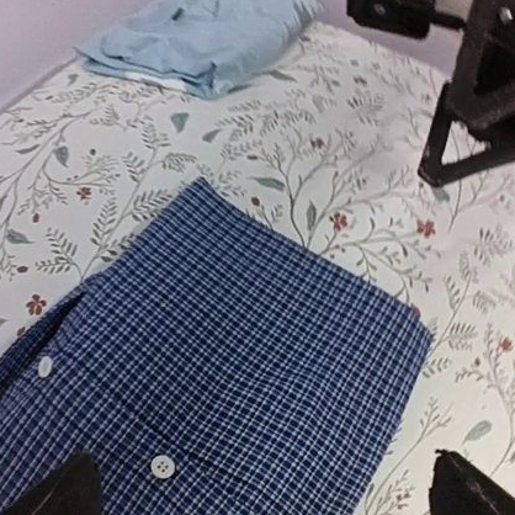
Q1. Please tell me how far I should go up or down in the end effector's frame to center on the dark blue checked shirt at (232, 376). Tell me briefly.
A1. Shift 7.0 centimetres down.

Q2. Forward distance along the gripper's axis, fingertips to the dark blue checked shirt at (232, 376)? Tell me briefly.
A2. Approximately 12.1 centimetres.

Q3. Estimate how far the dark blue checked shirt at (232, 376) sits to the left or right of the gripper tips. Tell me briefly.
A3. Best guess: 1.9 centimetres left.

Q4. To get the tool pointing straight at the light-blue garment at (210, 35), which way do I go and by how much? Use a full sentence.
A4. Move 6.3 centimetres left and 14.0 centimetres up to align with the light-blue garment at (210, 35).

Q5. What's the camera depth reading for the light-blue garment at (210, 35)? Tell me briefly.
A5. About 41.4 centimetres from the camera.

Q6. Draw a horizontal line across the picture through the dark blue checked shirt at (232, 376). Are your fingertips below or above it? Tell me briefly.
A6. The fingertips appear below the dark blue checked shirt at (232, 376) in the picture.

